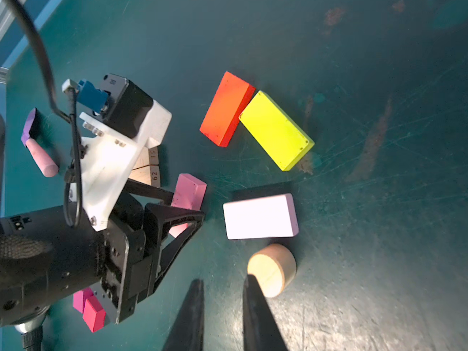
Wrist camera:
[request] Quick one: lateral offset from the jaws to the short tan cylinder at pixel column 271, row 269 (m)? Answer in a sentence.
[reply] Lining my fingers up with the short tan cylinder at pixel column 271, row 269 takes a sideways move of 0.041 metres to the right.
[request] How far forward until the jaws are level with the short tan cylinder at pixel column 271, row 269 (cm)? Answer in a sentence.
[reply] The forward offset of the short tan cylinder at pixel column 271, row 269 from the gripper's fingertips along the approach axis is 5.8 centimetres.
